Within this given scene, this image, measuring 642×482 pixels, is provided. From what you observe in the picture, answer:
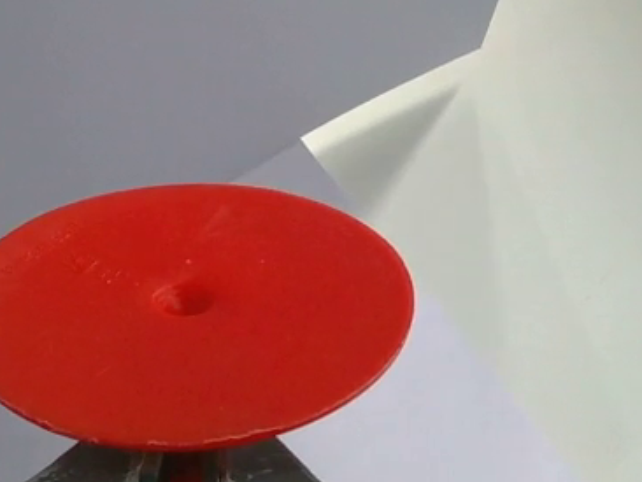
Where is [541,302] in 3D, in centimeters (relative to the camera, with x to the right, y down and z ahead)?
(30.7, 8.9, 101.3)

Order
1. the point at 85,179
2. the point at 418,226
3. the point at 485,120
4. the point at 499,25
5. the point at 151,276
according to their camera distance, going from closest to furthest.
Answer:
the point at 151,276 < the point at 85,179 < the point at 418,226 < the point at 485,120 < the point at 499,25

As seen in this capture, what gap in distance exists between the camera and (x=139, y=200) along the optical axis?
0.133 m

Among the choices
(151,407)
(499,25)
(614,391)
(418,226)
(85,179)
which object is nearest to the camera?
(151,407)

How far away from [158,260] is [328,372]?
0.040 m

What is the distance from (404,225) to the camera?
105.5 centimetres

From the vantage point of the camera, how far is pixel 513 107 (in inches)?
46.20

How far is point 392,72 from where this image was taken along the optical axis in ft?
3.437

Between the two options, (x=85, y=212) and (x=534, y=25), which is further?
(x=534, y=25)

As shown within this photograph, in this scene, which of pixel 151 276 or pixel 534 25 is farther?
pixel 534 25

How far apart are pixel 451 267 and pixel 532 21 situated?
505mm

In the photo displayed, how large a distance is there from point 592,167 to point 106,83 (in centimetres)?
76.8

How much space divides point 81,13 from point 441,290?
61.6 centimetres

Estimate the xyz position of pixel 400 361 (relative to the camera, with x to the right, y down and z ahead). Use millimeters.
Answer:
(101, 156, 894)

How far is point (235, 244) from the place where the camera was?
12.4cm

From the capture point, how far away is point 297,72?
89.7cm

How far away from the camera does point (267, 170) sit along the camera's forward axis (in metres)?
1.014

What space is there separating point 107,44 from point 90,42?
0.064ft

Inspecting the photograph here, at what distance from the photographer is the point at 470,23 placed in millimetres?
1085

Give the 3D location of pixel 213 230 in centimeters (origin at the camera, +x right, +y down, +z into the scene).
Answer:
(-2.0, -0.2, 12.7)

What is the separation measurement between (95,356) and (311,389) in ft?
0.104

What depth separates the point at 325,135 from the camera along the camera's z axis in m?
1.119
